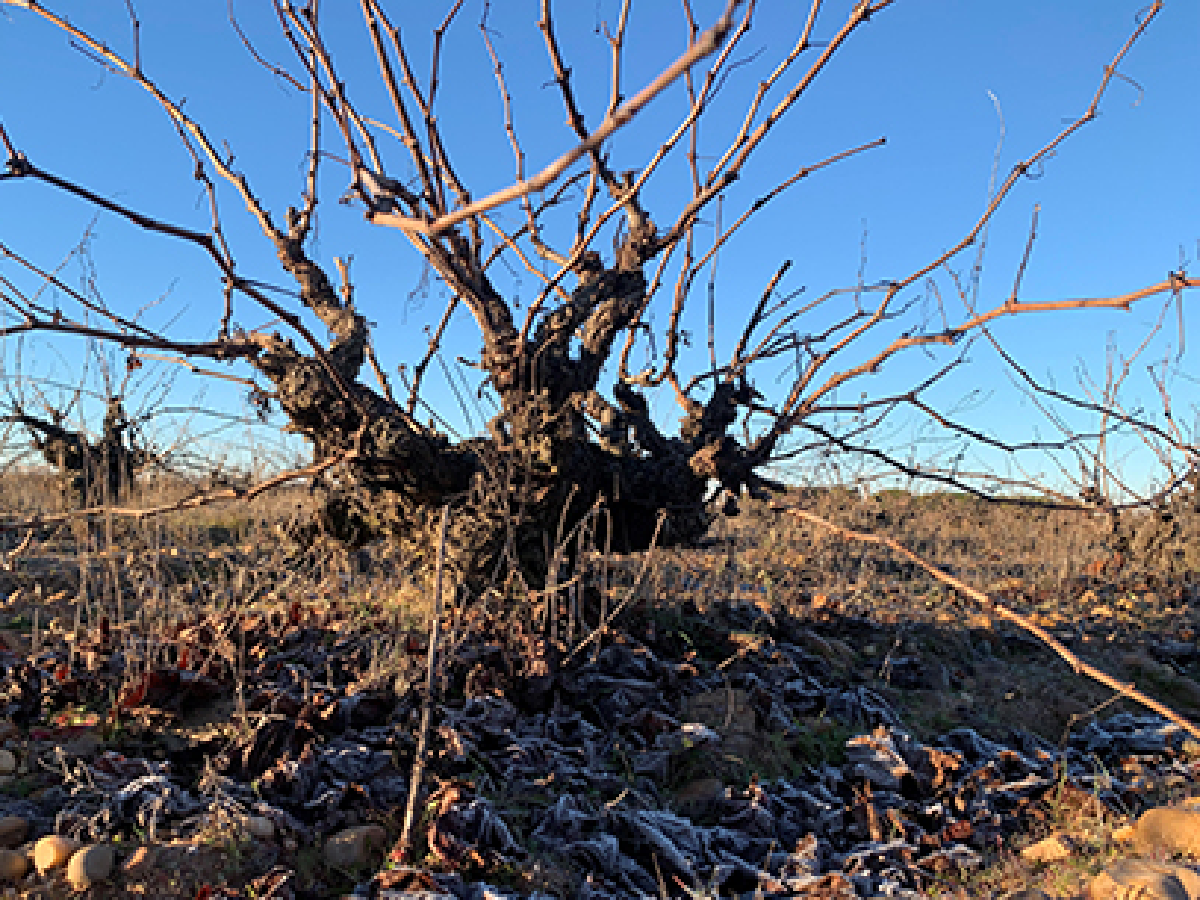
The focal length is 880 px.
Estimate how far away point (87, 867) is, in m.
2.35
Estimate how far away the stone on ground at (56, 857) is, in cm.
239.1
